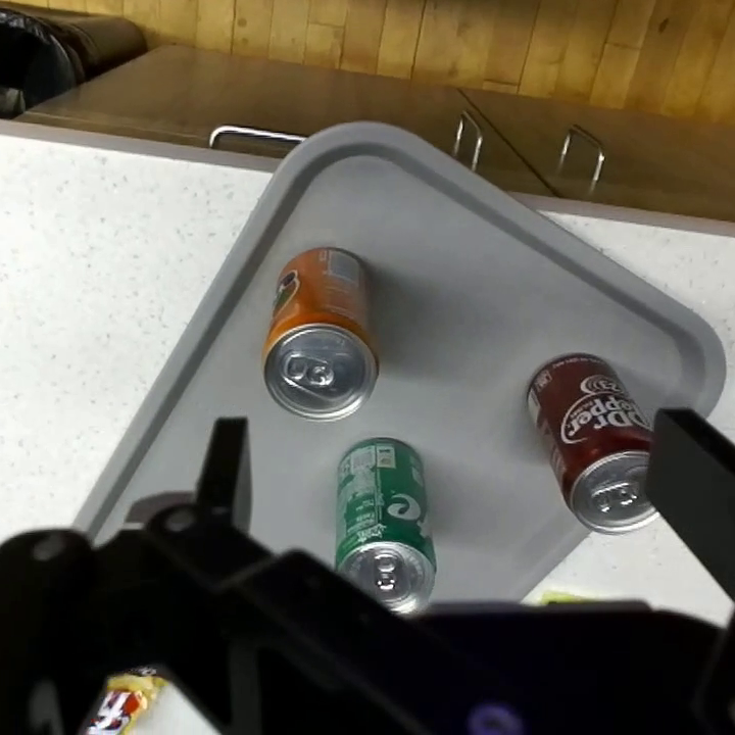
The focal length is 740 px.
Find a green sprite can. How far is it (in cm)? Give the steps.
Location: (382, 513)
Edge pixels: (337, 525), (429, 525)
Size in pixels = 429 - 337 = 92 px
Actual size ≈ 5.3 cm
Depth = focal length × actual size / size in pixels = 740 × 5.3 / 92 = 42.6 cm
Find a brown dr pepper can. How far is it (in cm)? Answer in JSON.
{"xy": [595, 432], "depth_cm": 38.7}
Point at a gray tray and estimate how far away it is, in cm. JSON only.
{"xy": [500, 294], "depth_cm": 44.7}
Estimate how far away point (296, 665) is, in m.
0.085
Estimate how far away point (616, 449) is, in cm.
37.3
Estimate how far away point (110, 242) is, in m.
0.442
